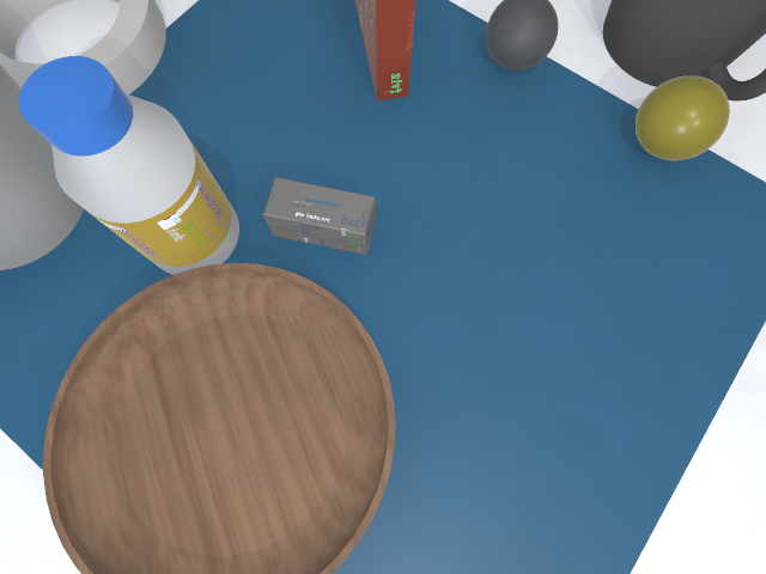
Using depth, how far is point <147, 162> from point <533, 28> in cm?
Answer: 20.8
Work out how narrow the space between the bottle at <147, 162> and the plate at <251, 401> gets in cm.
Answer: 0.5
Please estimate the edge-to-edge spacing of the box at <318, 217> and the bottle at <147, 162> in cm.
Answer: 1.9
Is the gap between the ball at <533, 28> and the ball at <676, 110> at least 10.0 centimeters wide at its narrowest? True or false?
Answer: false
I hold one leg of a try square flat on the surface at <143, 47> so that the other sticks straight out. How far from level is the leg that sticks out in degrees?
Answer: 0
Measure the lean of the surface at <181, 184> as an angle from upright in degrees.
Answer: 0
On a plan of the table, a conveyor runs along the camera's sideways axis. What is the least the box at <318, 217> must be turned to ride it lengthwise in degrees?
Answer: 12
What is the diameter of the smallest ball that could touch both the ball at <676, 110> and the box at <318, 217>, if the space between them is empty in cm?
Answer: 14.9
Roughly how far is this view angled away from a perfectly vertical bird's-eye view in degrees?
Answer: 18
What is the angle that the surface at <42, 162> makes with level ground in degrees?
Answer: 85
